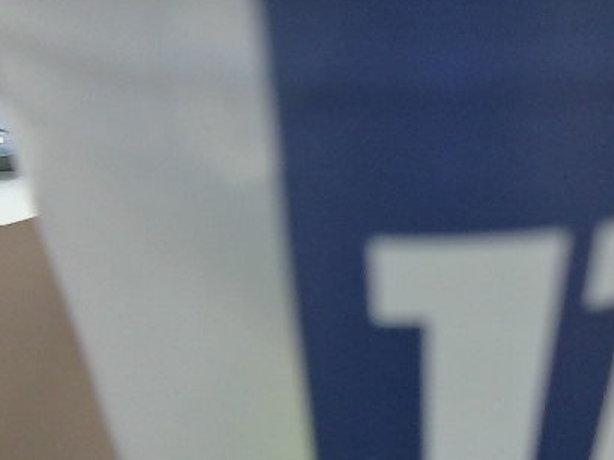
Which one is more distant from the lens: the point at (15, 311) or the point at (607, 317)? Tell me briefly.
I think the point at (15, 311).
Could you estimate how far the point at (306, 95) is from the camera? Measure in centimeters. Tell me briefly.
Maybe 10.8 cm.
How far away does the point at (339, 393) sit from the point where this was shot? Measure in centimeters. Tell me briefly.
The depth is 11.5 cm.
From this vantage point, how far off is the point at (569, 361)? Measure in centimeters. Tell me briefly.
Somewhere near 11.9 cm.
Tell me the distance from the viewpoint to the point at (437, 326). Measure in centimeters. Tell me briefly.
11.0 cm.
